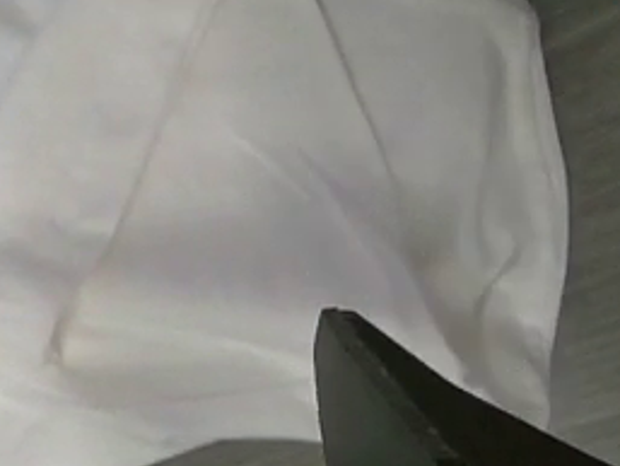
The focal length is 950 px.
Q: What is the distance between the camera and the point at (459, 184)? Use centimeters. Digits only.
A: 25.0
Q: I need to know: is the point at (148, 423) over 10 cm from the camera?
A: Yep
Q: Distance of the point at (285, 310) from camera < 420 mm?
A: Yep
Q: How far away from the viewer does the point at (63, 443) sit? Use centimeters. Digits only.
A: 30.3
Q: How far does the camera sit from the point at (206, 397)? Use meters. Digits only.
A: 0.284
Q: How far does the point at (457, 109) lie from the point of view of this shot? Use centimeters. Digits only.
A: 24.5
